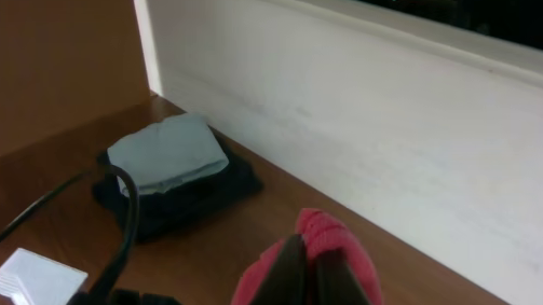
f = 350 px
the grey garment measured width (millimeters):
177
